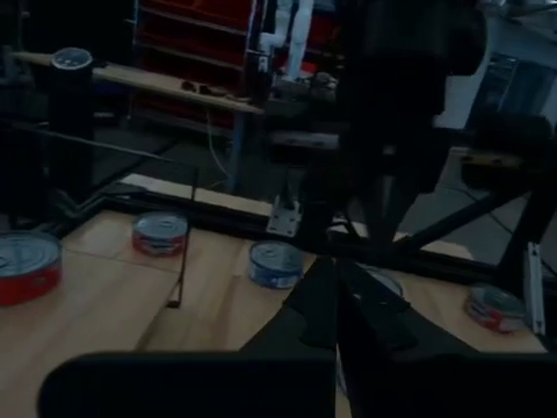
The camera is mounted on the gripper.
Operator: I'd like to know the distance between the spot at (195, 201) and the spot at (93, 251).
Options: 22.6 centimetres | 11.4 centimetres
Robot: 22.6 centimetres
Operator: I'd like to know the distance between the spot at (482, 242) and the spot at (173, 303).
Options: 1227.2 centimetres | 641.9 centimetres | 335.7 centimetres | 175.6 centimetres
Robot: 335.7 centimetres
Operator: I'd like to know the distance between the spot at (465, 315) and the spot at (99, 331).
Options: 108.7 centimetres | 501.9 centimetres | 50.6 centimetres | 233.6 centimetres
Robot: 50.6 centimetres
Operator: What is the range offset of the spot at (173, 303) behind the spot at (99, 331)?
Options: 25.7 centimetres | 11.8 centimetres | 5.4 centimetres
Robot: 11.8 centimetres
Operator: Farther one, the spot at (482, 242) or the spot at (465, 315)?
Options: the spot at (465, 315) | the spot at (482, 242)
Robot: the spot at (482, 242)
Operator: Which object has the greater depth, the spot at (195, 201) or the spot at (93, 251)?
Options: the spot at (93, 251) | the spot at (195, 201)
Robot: the spot at (195, 201)
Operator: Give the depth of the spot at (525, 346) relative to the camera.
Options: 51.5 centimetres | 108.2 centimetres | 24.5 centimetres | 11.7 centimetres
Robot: 51.5 centimetres
